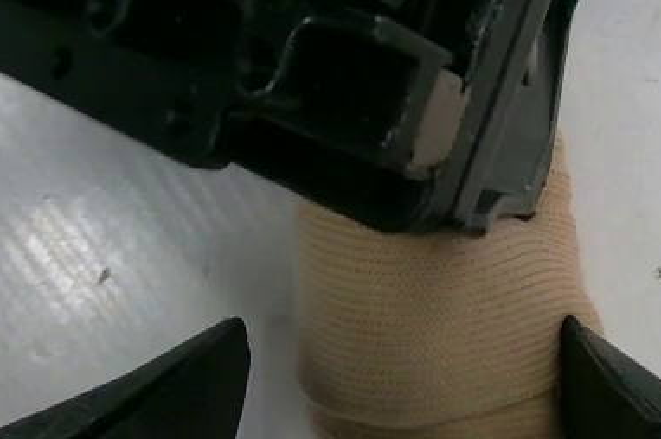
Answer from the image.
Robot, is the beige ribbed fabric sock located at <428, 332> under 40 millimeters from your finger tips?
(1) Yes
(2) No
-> 1
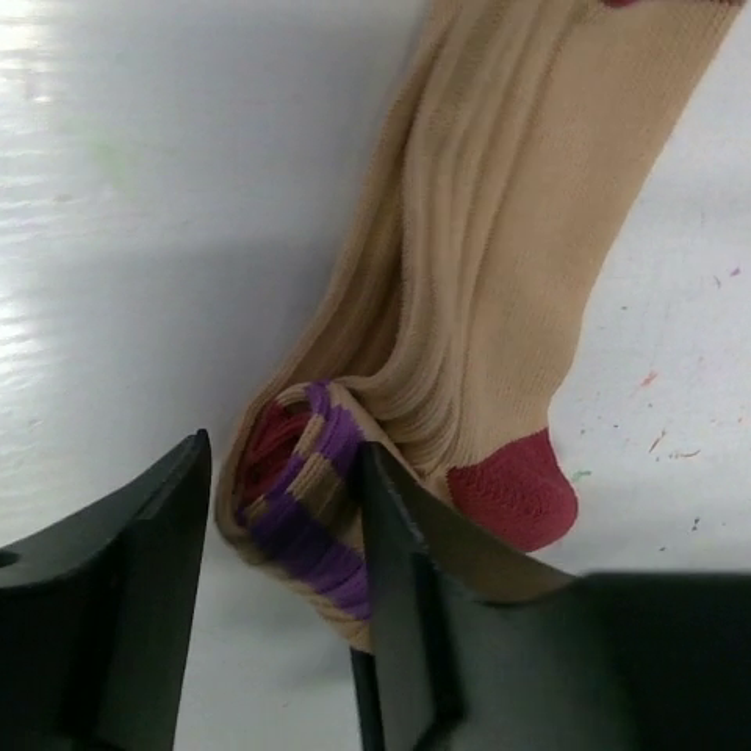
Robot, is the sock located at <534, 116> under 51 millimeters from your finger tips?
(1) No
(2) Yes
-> 1
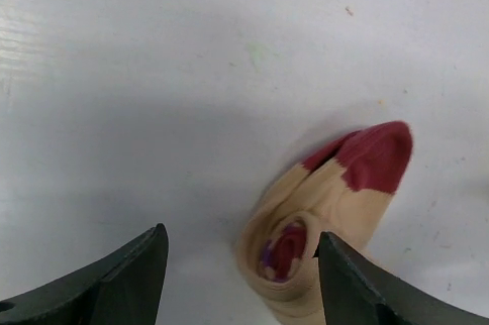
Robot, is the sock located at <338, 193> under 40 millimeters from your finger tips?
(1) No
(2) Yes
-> 1
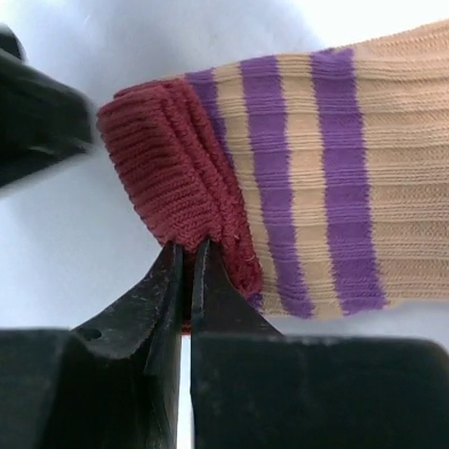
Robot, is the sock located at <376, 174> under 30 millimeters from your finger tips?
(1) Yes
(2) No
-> 2
